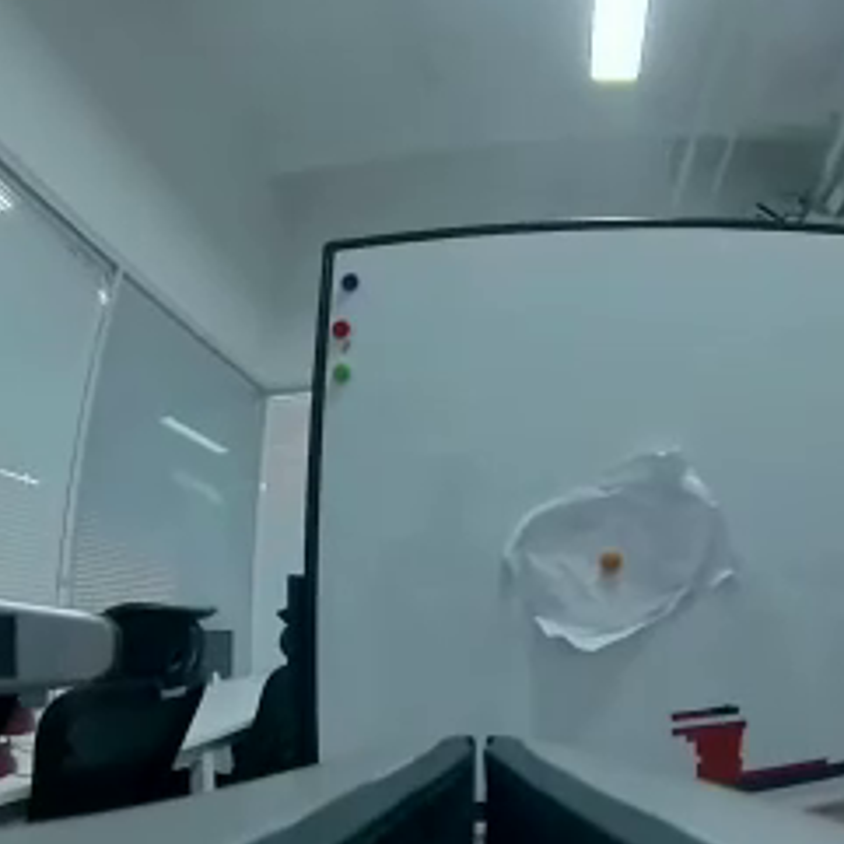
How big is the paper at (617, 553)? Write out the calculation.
Actual span ≈ 30.2 cm
Endpoints: (524, 602), (717, 502)
Apparent span = √((717 - 524)² + (602 - 502)²) = 217 px
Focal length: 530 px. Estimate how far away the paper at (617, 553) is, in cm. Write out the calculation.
Depth = focal length × actual span / apparent span = 530 × 30.2 / 217 = 73.8 cm
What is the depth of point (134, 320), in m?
1.937
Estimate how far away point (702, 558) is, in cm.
68.9
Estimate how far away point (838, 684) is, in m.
0.633
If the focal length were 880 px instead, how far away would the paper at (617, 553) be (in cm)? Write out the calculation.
Depth = focal length × actual span / apparent span = 880 × 30.2 / 217 = 122.5 cm
